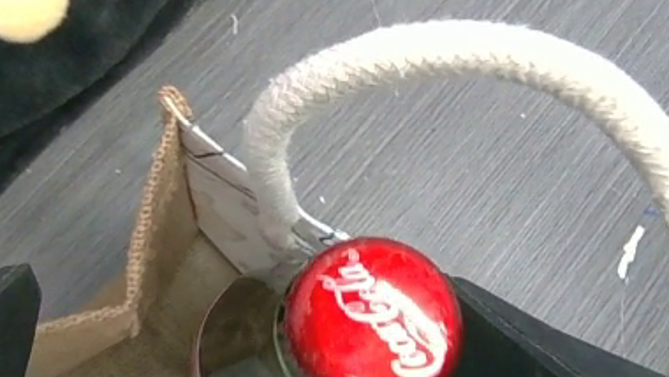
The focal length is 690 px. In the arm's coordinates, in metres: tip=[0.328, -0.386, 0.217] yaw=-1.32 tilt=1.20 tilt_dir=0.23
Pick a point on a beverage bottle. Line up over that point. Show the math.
Beverage bottle: pixel (372, 325)
Spot straight below the gripper: (219, 369)
Offset right in the picture ≈ 0.019 m
Offset up in the picture ≈ -0.015 m, ignoring height (the point only appears above the landing spot because of the viewpoint)
Picture right, in the arm's axes = (cos(yaw), sin(yaw)) = (cos(-1.32), sin(-1.32)) = (0.248, -0.969)
Picture up, in the arm's axes = (-sin(yaw), cos(yaw)) = (0.969, 0.248)
Move = offset right × picture right + offset up × picture up = 0.019 × (0.248, -0.969) + (-0.015) × (0.969, 0.248) = (-0.010, -0.022) m
Goal = tip + move = (0.328, -0.386) + (-0.010, -0.022) = (0.318, -0.408) m
Distance to move = √((-0.010)² + (-0.022)²) = 0.024 m
Lined up to begin with (within 0.02 m)? 0.024 ≥ 0.02, so no
